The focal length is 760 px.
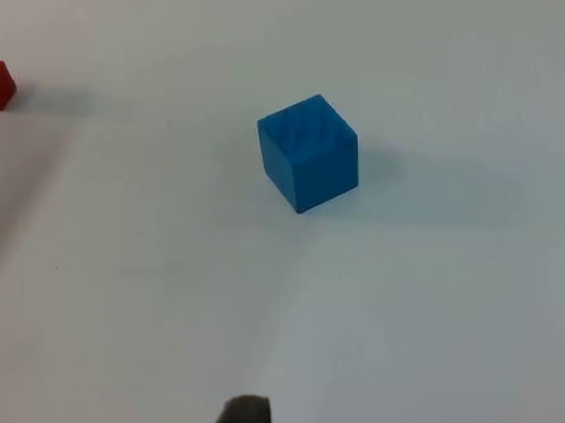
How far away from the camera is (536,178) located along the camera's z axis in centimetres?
51.3

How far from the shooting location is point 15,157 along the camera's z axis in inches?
22.31

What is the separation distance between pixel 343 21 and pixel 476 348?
0.325 meters

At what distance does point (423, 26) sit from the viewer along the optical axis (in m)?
0.633

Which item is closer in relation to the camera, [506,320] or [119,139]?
[506,320]

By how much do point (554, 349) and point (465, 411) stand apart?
0.065 meters

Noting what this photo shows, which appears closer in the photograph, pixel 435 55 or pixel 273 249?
pixel 273 249

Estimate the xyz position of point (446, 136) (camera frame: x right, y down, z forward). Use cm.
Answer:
(11.7, -5.4, 54.7)

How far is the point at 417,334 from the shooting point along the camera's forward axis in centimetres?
44.0

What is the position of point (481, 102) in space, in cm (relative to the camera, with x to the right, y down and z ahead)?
(14.7, -8.1, 56.7)

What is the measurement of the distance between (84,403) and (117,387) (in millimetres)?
19

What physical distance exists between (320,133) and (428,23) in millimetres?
205

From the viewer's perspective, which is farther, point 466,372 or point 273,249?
point 273,249

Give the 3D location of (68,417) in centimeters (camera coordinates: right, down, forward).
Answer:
(-11.8, 11.4, 42.5)

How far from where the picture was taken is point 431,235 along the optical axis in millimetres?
488

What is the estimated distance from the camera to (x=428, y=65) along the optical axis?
600 millimetres

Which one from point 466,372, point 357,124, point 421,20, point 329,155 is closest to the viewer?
point 466,372

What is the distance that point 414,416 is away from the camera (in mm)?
406

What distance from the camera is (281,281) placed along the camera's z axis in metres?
0.473

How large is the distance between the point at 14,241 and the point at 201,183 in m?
0.128

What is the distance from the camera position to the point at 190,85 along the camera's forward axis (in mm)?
606

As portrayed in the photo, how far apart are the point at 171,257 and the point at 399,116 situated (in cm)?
20.0

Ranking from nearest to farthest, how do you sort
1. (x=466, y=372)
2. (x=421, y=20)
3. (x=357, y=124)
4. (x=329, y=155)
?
(x=466, y=372) < (x=329, y=155) < (x=357, y=124) < (x=421, y=20)
